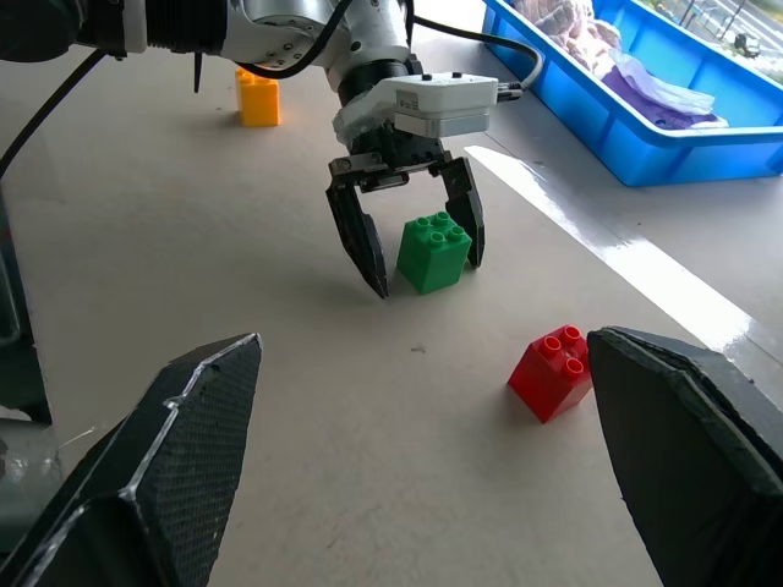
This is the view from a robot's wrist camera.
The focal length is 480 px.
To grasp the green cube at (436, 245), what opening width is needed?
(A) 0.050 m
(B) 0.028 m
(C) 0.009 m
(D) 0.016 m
A
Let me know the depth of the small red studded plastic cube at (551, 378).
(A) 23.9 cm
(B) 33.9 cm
A
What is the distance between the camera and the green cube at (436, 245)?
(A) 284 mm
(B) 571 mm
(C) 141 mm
A
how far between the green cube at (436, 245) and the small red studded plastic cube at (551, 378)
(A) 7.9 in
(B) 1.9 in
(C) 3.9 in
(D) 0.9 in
C
